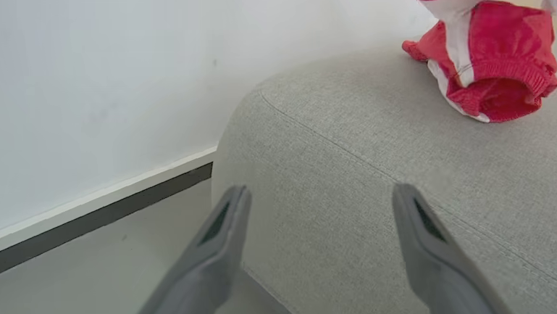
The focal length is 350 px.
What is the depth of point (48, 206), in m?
0.52
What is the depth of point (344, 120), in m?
0.36
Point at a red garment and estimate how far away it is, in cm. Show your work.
Pixel: (495, 88)
Endpoints: (469, 14), (516, 117)
Size in pixels = sqrt((516 - 469)^2 + (117 - 14)^2) = 113 px
Real size: about 11.2 cm
Distance = focal length * real size / size in pixels = 350 * 11.2 / 113 = 34.7 cm
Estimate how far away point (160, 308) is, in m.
0.07
